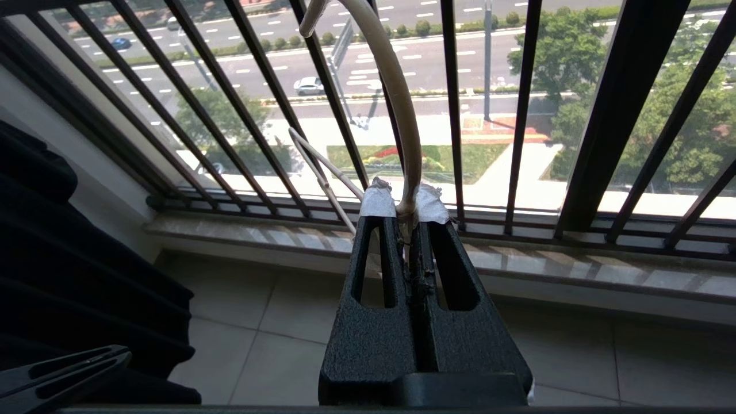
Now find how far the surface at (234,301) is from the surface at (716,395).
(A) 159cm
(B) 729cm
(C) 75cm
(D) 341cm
(A) 159cm
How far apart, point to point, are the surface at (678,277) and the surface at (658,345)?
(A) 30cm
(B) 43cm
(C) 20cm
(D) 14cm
(A) 30cm
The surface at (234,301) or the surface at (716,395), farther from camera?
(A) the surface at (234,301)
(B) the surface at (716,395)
(A) the surface at (234,301)
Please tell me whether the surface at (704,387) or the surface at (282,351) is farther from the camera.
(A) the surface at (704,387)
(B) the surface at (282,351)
(B) the surface at (282,351)
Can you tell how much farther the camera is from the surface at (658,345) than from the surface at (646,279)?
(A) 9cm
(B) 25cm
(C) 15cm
(C) 15cm
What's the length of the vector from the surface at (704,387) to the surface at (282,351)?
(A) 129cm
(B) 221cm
(A) 129cm
